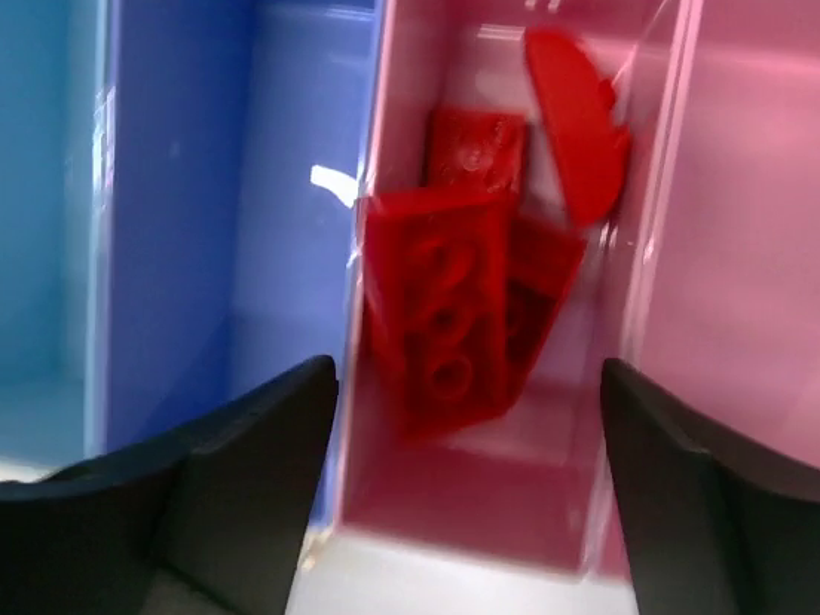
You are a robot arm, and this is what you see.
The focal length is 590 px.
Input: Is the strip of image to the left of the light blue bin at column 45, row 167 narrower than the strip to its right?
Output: yes
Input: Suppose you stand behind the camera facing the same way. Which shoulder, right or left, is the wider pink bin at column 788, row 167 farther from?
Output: left
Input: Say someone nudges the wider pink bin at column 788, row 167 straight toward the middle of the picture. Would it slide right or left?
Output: left
